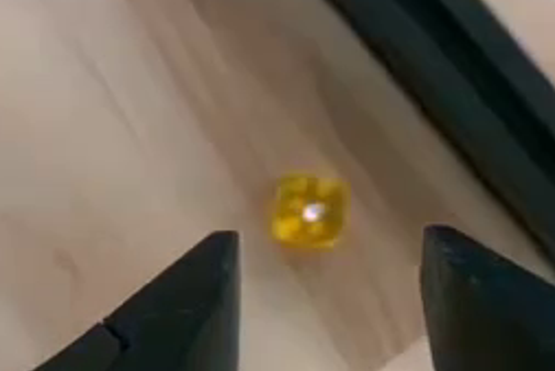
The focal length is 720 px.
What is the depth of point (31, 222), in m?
0.150
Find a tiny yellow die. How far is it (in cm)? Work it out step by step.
Position in the image: (310, 214)
Endpoints: (270, 211), (347, 211)
Size in pixels = 347 − 270 = 77 px
Real size ≈ 1.6 cm
Distance from the camera = focal length × real size / size in pixels = 720 × 1.6 / 77 = 15.0 cm
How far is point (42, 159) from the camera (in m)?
0.149
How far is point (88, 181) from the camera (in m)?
0.150
